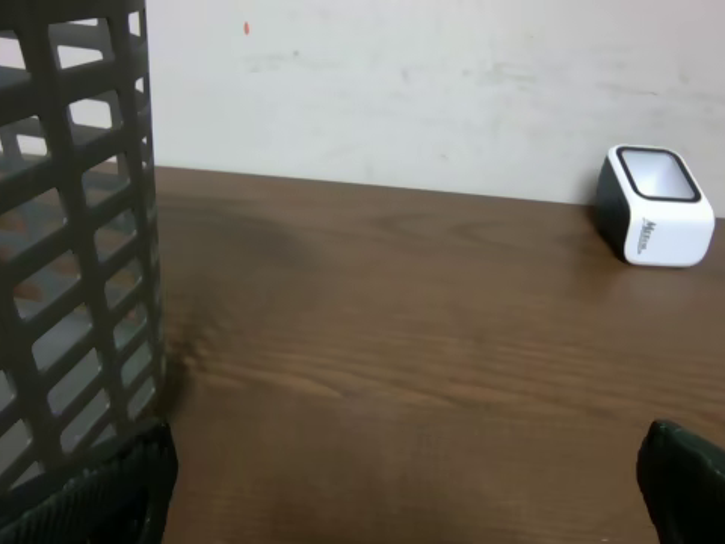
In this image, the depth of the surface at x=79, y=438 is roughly 7.8 in.
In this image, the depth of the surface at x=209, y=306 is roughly 15.4 in.
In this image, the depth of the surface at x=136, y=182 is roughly 7.4 in.
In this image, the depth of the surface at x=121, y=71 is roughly 6.5 in.
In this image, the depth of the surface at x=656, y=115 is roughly 20.4 in.
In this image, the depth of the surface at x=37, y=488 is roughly 2.8 in.
